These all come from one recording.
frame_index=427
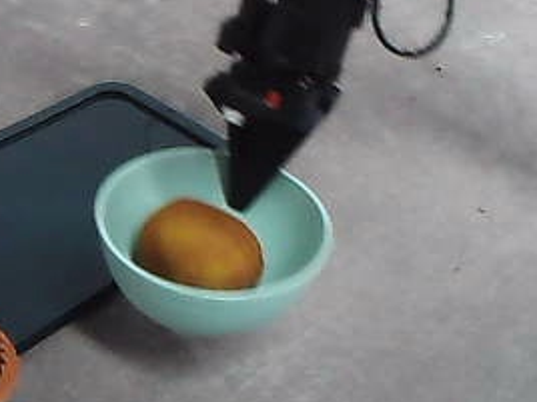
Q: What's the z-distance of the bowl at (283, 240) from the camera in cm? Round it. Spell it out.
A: Fifty-five centimetres
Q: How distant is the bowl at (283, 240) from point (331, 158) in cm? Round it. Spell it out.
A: Sixteen centimetres
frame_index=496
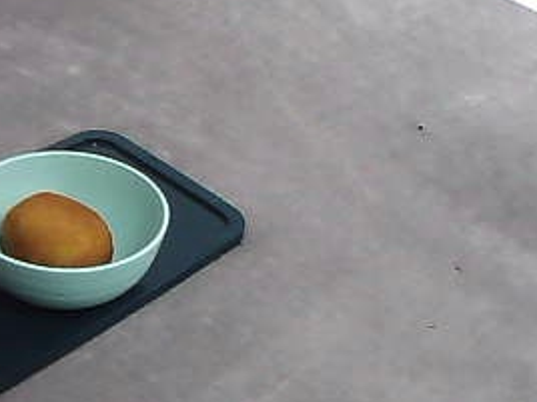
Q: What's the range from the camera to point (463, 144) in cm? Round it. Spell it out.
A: Eighty-two centimetres
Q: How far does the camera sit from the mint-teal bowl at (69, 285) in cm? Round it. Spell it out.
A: Fifty-three centimetres
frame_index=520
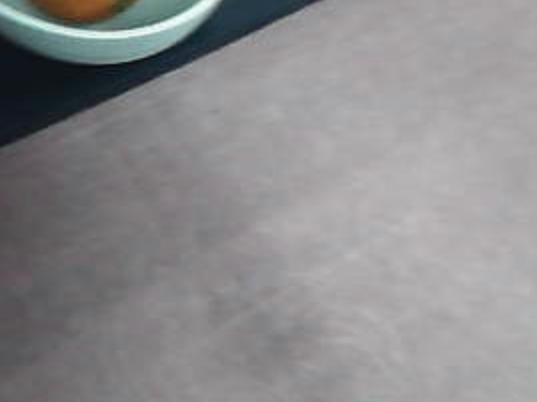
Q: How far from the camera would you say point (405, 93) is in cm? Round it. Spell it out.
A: Forty-one centimetres
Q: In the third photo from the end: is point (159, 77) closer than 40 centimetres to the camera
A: No
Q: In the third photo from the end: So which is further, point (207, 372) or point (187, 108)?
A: Point (187, 108)
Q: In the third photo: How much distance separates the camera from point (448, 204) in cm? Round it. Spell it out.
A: Forty centimetres
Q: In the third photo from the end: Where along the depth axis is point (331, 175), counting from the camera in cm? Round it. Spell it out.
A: Sixty-eight centimetres
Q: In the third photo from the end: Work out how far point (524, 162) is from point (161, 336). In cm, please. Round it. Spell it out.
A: Thirty-four centimetres
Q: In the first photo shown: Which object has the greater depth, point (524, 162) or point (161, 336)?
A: Point (524, 162)
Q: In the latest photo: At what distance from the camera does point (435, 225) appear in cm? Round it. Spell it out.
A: Thirty-nine centimetres
